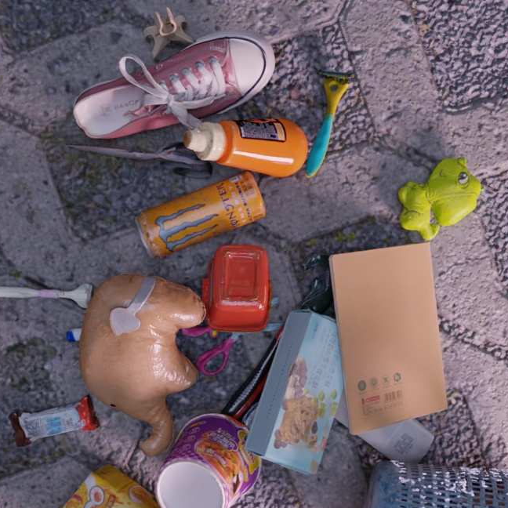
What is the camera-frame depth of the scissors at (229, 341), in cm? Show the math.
Edges: (182, 334), (279, 300)
Physical size across the line of sight ≈ 12.4 cm
Apparent size = √((279 − 182)² + (334 − 300)²) = 103 px
Focal length ≈ 720 px
Distance = focal length × physical size ÷ apparent size = 720 × 12.4 ÷ 103 = 86.7 cm
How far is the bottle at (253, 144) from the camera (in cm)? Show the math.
Edges: (184, 143), (308, 149)
Physical size across the line of sight ≈ 13.9 cm
Apparent size = √((308 − 184)² + (149 − 143)²) = 124 px
Distance = focal length × physical size ÷ apparent size = 720 × 13.9 ÷ 124 = 80.7 cm
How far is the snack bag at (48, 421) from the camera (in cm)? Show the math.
Edges: (13, 429), (93, 409)
Physical size across the line of sight ≈ 9.9 cm
Apparent size = √((93 − 13)² + (429 − 409)²) = 82 px
Distance = focal length × physical size ÷ apparent size = 720 × 9.9 ÷ 82 = 86.9 cm
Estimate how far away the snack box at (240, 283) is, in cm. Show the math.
Edges: (236, 244), (236, 332)
Physical size across the line of sight ≈ 10.0 cm
Apparent size = 332 − 244 = 88 px
Distance = focal length × physical size ÷ apparent size = 720 × 10.0 ÷ 88 = 81.8 cm
